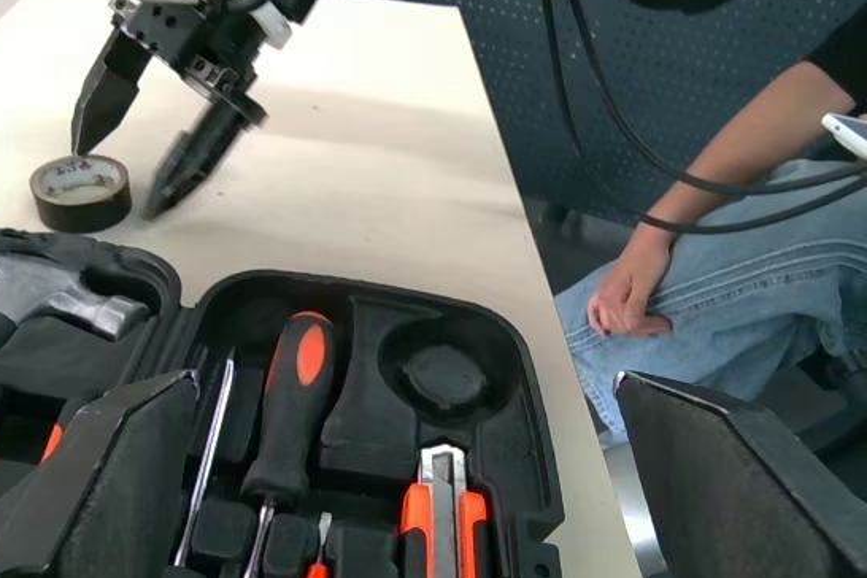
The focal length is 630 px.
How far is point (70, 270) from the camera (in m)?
0.271
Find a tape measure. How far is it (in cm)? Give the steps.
Position in the image: (81, 192)
Edges: (34, 194), (129, 194)
Size in pixels = 129 − 34 = 95 px
True size ≈ 4.5 cm
Depth = focal length × true size ÷ size in pixels = 630 × 4.5 ÷ 95 = 29.8 cm
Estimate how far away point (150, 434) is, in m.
0.081
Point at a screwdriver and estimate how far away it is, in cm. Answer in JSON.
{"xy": [297, 389], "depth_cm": 23.6}
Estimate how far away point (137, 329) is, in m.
0.254
